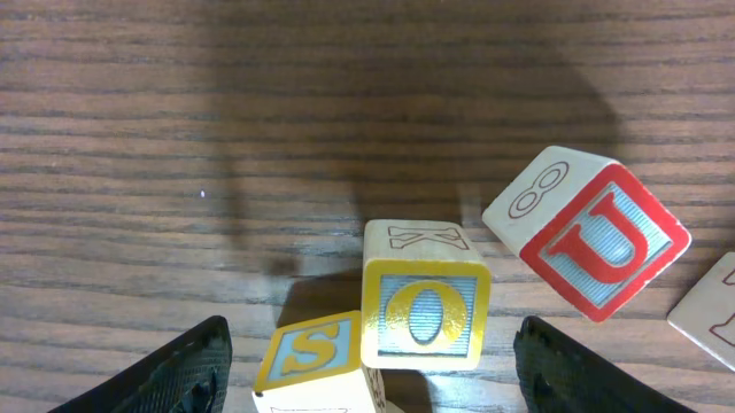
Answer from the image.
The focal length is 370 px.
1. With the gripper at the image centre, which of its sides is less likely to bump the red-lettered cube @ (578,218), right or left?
left
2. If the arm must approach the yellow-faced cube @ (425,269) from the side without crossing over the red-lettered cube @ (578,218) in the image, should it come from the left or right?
left
